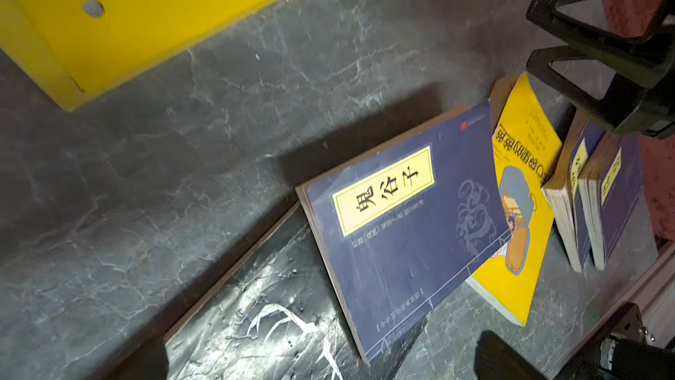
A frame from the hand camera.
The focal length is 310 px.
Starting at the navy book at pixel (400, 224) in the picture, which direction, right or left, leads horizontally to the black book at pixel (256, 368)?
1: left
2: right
1: left
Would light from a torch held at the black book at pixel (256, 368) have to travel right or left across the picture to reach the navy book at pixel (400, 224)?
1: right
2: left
1: right
